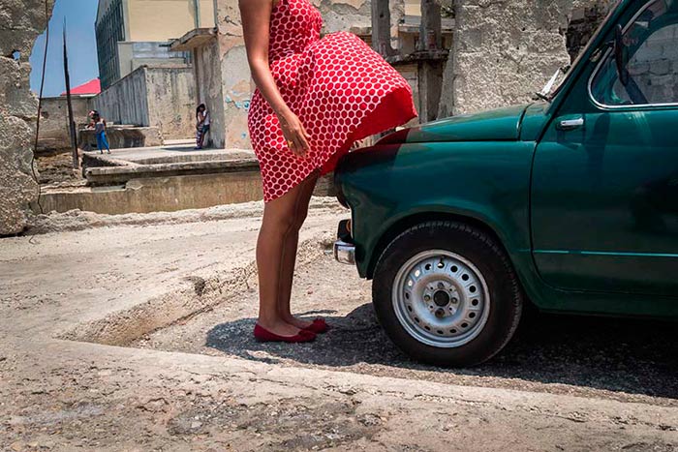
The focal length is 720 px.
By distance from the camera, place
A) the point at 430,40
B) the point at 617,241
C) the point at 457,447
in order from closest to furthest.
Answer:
the point at 457,447 < the point at 617,241 < the point at 430,40

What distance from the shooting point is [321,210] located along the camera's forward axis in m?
8.45

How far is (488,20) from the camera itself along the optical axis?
26.1 ft

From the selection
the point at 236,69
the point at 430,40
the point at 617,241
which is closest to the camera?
the point at 617,241

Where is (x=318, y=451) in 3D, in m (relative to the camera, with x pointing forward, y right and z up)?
(2.34, -0.07, -0.73)

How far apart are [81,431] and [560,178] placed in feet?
7.06

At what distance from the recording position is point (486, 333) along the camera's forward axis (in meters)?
3.26

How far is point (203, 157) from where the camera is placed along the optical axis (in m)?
13.4

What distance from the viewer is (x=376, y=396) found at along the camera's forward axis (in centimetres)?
270

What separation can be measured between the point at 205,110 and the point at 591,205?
1776 centimetres

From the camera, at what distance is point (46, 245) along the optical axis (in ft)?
21.5

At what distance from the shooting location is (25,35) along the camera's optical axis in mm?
6699

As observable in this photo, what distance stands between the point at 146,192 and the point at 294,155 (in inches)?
230

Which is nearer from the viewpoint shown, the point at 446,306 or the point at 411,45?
the point at 446,306

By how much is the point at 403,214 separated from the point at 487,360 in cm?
80

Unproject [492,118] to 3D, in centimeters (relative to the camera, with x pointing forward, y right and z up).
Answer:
(337, 72, 50)

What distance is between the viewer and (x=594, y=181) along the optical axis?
304 cm

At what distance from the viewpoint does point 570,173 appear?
121 inches

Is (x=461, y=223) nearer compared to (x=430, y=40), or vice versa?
(x=461, y=223)

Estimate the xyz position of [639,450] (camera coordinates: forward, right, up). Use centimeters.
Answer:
(224, 94, -70)

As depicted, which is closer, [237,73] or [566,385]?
[566,385]

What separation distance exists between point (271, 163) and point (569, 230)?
1411mm

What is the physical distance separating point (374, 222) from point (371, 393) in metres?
0.98
